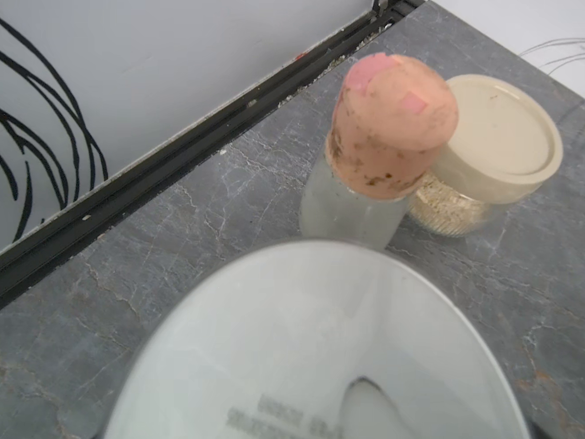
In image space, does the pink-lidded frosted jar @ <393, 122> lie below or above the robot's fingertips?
above
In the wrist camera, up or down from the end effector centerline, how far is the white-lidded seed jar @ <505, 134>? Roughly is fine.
up by 5 cm
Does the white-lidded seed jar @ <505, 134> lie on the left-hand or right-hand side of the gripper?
right
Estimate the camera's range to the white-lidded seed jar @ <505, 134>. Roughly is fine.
17 cm
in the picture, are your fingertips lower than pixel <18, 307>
yes
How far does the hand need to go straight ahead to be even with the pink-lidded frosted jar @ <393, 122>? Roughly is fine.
5 cm
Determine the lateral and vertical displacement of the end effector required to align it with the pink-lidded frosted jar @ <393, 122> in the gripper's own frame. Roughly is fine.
right by 3 cm, up by 6 cm
